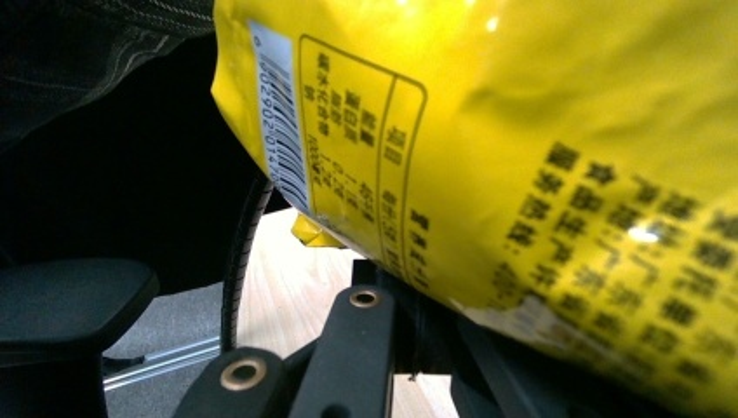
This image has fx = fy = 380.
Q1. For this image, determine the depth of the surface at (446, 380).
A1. About 22.2 centimetres.

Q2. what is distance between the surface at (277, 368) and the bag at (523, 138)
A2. About 5.0 centimetres.

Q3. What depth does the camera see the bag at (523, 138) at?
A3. About 4.5 centimetres.

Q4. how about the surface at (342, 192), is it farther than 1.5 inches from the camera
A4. Yep.

